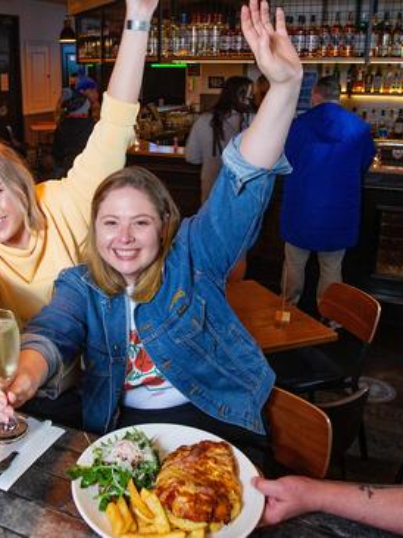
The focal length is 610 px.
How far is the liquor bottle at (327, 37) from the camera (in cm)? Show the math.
Edge pixels: (326, 21), (326, 56)
Actual size ≈ 33.2 cm
Apparent size = 56 - 21 = 35 px
Distance from the camera = focal length × actual size / apparent size = 610 × 33.2 / 35 = 578.6 cm
